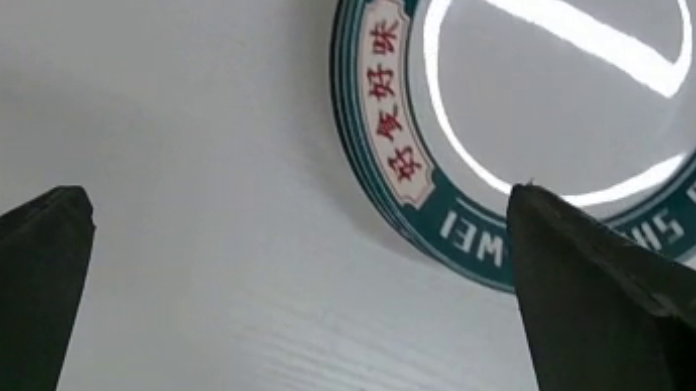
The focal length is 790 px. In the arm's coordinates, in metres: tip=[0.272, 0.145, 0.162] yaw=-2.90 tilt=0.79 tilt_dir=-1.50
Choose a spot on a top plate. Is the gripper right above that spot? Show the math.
Top plate: at (571, 9)
Spot straight below the gripper: (240, 113)
Offset right in the image ~ 0.128 m
Offset up in the image ~ 0.039 m
Image right, in the arm's axes = (cos(yaw), sin(yaw)) = (cos(-2.90), sin(-2.90)) = (-0.971, -0.239)
Image up, in the arm's axes = (-sin(yaw), cos(yaw)) = (0.239, -0.971)
Move = offset right * image right + offset up * image up = 0.128 * (-0.971, -0.239) + 0.039 * (0.239, -0.971) = (-0.115, -0.068) m
Goal = tip + move = (0.272, 0.145) + (-0.115, -0.068) = (0.157, 0.077) m
Distance to move = sqrt((-0.115)**2 + (-0.068)**2) = 0.134 m
Lined up (within 0.02 m)? 0.134 >= 0.02, so no
